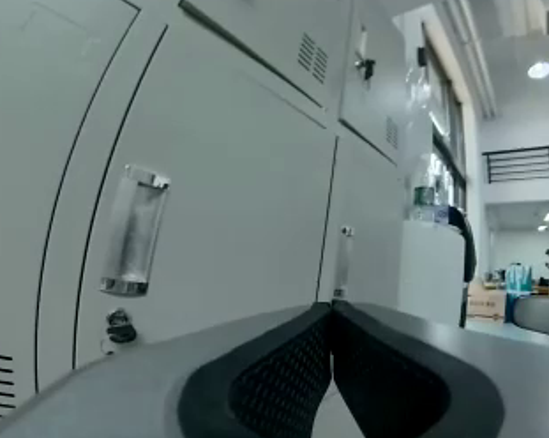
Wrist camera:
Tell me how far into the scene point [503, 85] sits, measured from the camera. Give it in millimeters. Estimated at 4016 mm.
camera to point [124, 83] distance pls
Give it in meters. That's 0.209 m.
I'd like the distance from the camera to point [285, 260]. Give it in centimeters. Point [285, 260] sits about 34.8 cm away.
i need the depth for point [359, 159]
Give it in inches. It's about 18.0 in away.
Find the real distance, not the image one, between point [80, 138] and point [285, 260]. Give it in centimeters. About 25.9 cm, straight-line.
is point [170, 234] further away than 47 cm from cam Nope.
